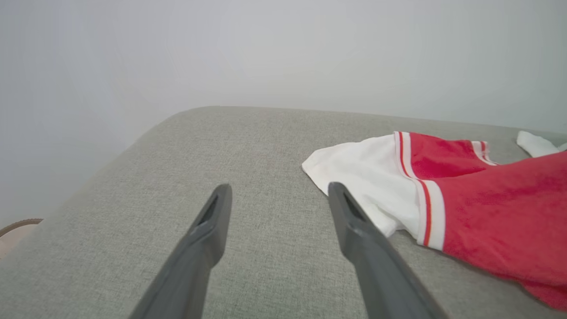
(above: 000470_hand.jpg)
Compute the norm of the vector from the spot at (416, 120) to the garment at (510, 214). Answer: 0.200 m
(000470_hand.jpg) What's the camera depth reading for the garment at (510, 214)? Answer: 0.193 m
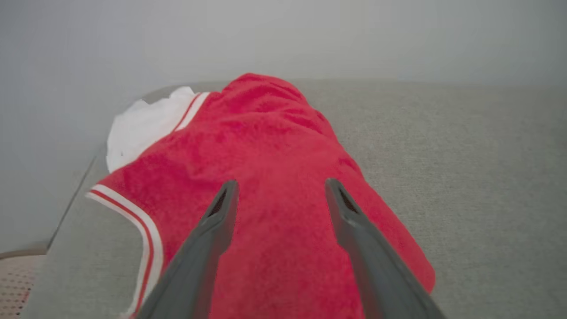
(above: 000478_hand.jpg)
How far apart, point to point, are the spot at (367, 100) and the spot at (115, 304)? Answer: 0.356 m
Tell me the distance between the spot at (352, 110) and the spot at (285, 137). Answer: 0.117 m
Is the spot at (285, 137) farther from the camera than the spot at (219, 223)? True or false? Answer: True
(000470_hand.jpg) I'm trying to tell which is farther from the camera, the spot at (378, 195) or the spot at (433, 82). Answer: The spot at (433, 82)
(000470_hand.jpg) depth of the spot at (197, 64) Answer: 0.543 m
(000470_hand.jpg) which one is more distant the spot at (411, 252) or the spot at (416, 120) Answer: The spot at (416, 120)
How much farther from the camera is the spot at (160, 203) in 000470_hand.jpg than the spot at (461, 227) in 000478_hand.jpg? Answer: 0.071 m
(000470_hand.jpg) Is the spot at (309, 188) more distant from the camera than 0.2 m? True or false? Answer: True
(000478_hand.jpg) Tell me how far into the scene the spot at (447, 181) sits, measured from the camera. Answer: 0.218 m
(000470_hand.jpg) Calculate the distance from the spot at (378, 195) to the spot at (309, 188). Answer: 0.071 m
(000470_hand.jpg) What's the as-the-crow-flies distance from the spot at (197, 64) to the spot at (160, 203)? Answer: 0.392 m
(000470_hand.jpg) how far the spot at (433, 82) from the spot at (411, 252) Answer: 0.417 m
